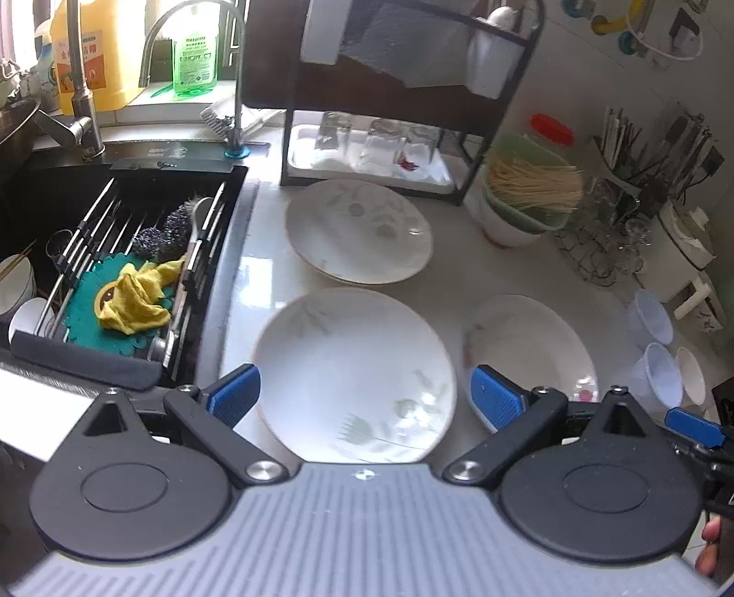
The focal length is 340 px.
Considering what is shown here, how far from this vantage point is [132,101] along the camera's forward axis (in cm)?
48.1

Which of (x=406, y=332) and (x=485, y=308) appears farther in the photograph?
(x=485, y=308)

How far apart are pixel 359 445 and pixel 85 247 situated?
0.462m

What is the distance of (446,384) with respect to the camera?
303 mm

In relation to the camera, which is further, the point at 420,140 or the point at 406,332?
the point at 420,140

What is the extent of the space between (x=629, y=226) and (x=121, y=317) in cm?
76.1

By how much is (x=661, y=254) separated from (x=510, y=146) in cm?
41.5

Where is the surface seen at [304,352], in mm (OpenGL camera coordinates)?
(-59, -59, -319)

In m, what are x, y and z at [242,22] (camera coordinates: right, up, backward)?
(-0.167, 0.356, -0.335)

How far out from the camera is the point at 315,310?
0.330 m

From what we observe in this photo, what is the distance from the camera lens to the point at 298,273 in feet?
1.265

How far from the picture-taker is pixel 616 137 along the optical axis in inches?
19.02

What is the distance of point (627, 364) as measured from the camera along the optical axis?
16.63 inches

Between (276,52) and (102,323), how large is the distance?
0.413 metres

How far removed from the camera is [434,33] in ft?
1.043

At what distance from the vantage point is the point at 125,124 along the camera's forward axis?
1.628 feet

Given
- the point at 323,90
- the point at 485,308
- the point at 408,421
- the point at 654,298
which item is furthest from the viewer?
the point at 654,298

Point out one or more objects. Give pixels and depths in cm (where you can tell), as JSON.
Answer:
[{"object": "yellow cloth", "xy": [133, 299], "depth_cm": 35.7}, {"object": "black sink", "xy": [115, 257], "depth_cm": 41.4}, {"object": "dark dish rack", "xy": [289, 145]}]
